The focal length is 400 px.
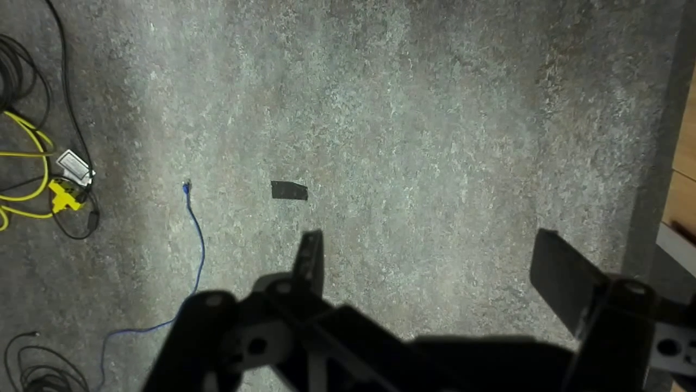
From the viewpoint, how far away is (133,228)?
1.26 m

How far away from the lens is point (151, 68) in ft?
3.46

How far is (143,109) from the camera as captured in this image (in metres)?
1.10

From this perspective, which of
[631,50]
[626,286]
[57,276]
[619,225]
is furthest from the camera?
[57,276]

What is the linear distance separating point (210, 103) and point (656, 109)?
104.8 cm

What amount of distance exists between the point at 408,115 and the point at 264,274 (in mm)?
644

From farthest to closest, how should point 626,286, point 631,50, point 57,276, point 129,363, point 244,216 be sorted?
point 129,363 > point 57,276 > point 244,216 > point 631,50 > point 626,286

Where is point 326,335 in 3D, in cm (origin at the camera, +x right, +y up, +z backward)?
(-0.5, -3.1, -8.9)

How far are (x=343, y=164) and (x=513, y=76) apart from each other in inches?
17.77

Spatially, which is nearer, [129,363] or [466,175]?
[466,175]

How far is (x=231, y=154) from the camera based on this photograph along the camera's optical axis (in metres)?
1.10

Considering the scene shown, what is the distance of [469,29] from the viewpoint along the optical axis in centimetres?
87.2

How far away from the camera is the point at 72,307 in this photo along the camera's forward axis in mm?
1444

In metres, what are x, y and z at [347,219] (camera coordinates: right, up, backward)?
(-0.004, -0.062, -1.099)

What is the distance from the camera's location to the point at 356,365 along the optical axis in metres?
0.08

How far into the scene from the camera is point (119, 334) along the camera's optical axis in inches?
57.06

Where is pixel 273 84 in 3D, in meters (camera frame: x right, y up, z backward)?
(-0.192, 0.283, -1.008)

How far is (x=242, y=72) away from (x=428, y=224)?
0.62 meters

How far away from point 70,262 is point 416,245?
1174 millimetres

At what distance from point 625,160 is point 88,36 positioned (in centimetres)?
136.1

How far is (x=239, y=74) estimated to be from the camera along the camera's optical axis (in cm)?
101.6

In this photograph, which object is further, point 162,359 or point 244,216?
point 244,216

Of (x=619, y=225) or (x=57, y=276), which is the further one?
(x=57, y=276)
